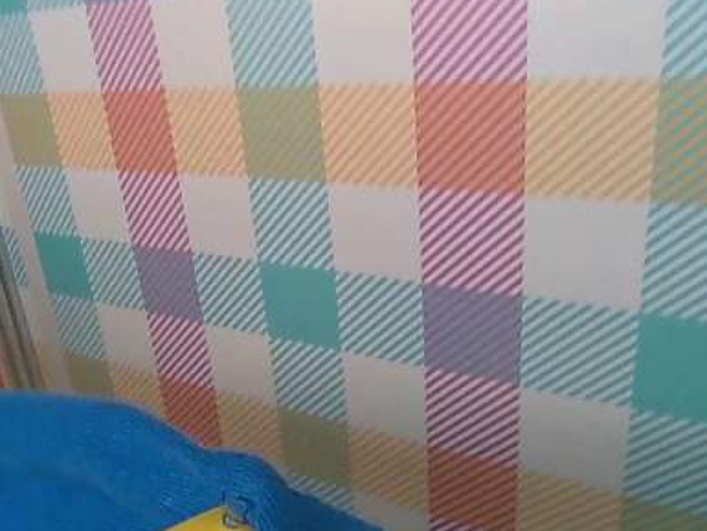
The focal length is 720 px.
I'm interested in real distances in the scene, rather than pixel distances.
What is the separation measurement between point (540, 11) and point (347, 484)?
51.2cm

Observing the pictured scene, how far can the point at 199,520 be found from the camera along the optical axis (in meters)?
0.083

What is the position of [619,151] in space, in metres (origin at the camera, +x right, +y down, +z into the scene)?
(0.187, -0.081, 0.541)

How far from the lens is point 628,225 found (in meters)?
0.558

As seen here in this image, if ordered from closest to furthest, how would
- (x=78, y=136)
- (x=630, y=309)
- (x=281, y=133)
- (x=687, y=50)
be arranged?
(x=687, y=50) < (x=630, y=309) < (x=281, y=133) < (x=78, y=136)

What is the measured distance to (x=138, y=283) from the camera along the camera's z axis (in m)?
0.825

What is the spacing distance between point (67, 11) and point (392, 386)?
1.660 feet

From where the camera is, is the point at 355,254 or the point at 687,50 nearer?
the point at 687,50

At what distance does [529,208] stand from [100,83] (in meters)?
0.452

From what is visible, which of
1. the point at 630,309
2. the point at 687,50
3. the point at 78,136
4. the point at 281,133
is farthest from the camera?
the point at 78,136

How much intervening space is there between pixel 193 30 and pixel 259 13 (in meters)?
0.076

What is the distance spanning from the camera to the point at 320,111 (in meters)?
0.633

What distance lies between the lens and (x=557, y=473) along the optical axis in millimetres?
667

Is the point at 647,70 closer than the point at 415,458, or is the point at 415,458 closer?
the point at 647,70

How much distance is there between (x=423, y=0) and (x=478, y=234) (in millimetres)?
189

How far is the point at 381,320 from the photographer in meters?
0.689

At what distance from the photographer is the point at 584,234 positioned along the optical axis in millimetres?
575

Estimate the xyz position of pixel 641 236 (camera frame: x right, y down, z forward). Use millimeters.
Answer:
(208, -21, 557)

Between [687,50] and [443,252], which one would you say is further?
[443,252]

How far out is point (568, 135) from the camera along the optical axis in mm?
551

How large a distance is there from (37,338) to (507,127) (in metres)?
0.713

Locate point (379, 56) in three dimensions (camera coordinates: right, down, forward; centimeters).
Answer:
(2.0, -16.8, 59.0)

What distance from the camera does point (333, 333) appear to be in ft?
2.370
